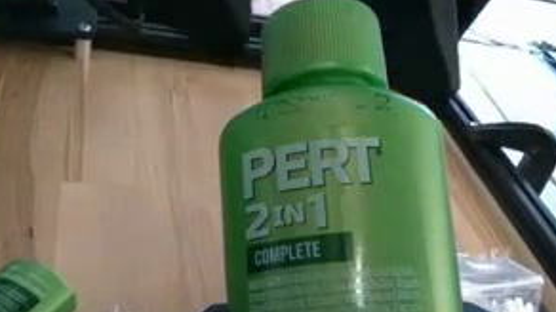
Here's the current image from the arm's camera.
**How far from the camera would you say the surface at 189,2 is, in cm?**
13.3

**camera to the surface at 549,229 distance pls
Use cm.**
43.6

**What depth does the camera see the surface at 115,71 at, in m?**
0.498

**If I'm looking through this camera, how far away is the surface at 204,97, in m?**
0.499

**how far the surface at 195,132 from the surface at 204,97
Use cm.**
5.2

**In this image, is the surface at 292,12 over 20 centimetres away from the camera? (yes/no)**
no

